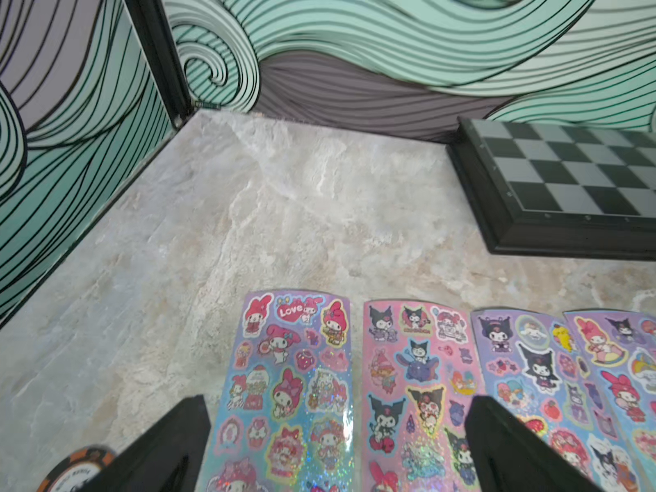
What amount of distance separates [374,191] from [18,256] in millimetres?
342

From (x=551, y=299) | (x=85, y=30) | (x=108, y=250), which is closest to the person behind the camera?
(x=551, y=299)

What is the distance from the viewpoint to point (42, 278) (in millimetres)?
245

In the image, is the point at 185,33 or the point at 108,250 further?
the point at 185,33

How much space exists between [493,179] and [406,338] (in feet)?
0.60

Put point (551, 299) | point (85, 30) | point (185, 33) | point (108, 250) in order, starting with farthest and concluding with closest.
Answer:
point (185, 33) > point (85, 30) > point (108, 250) > point (551, 299)

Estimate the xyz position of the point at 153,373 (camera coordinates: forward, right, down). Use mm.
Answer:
(198, -123, 85)

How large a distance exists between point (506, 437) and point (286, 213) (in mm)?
259

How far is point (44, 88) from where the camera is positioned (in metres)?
0.26

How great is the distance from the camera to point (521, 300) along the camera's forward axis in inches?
9.50

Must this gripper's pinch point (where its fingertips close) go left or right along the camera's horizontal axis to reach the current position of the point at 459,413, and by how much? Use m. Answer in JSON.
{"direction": "right", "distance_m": 0.086}

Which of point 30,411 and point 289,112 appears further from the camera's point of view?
point 289,112

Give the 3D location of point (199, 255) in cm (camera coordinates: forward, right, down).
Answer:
(26.2, -11.9, 0.9)

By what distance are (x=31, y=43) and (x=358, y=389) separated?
1.239ft

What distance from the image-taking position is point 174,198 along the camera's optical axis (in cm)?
30.9

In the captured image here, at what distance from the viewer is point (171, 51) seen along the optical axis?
1.275ft

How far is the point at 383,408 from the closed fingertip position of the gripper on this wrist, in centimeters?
10.9

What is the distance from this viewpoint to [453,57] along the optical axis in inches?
14.33

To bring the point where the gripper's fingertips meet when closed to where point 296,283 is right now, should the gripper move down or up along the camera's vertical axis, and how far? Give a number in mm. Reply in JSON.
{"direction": "up", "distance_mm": 20}

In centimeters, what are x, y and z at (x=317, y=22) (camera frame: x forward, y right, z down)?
(36.5, -1.2, -27.3)

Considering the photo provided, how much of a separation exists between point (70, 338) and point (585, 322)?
0.41 m

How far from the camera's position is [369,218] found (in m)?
0.30

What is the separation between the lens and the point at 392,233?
286mm

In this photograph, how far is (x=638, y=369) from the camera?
0.20 metres

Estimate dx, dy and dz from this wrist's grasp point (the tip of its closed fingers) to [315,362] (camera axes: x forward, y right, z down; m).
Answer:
(0.103, -0.012, 0.026)

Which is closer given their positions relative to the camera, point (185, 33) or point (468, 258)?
point (468, 258)
